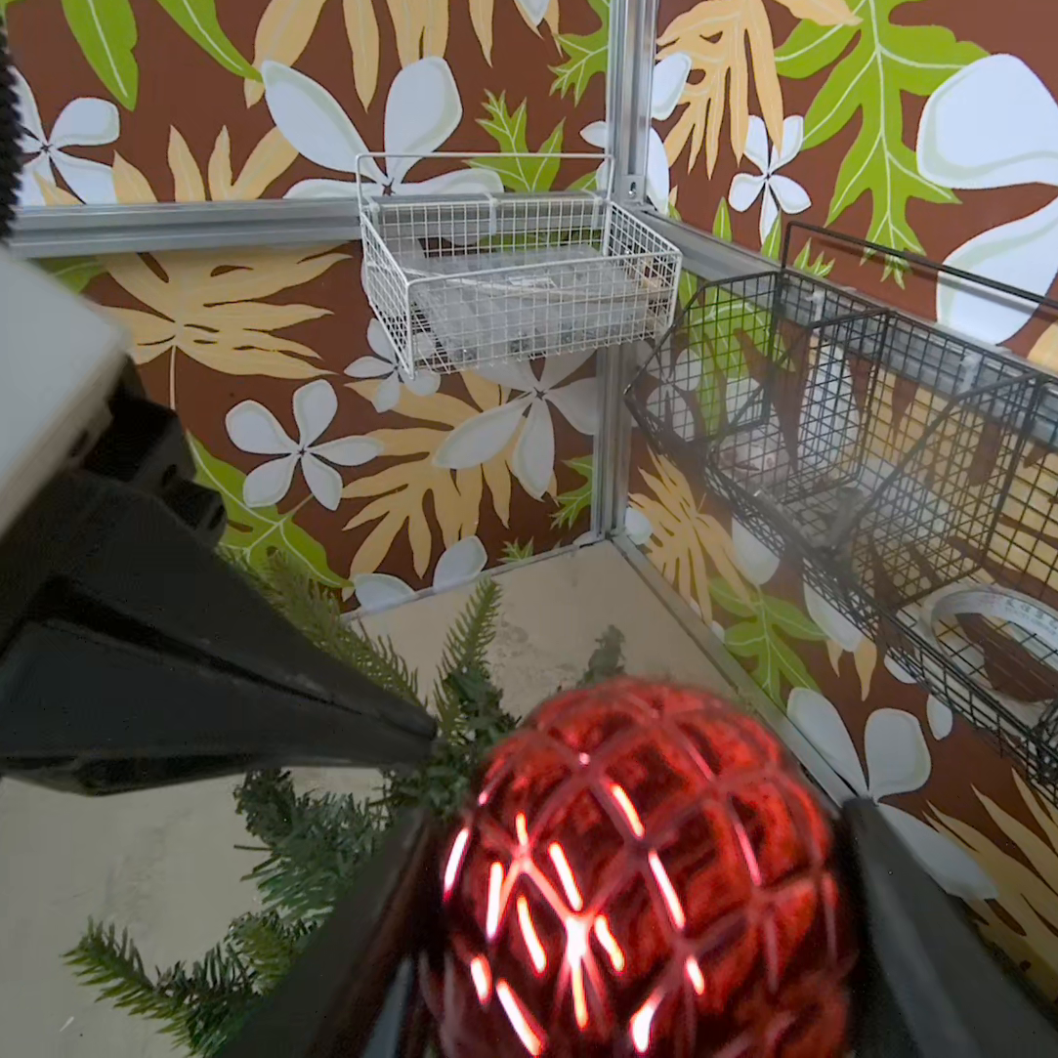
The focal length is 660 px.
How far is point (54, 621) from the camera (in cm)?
11.3
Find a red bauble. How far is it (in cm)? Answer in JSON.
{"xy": [649, 925], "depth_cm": 6.5}
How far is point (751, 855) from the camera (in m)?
0.069
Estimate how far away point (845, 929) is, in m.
0.069
